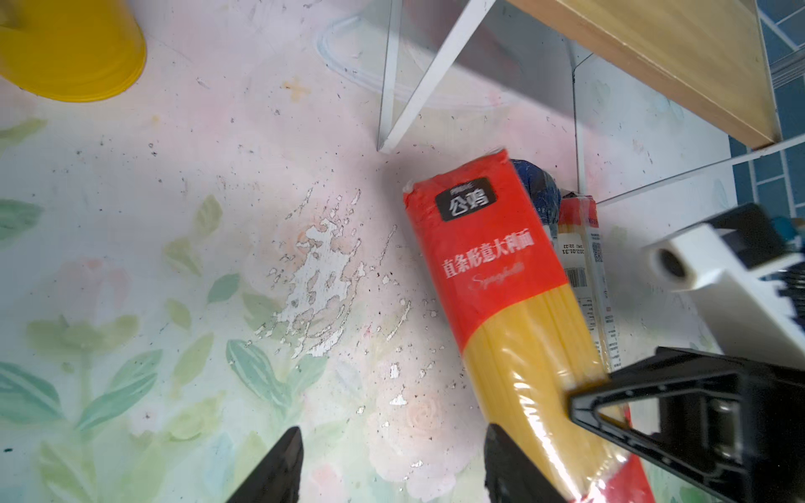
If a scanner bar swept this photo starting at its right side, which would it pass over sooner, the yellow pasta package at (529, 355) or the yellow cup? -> The yellow pasta package.
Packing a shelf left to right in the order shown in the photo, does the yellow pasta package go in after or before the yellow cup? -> After.
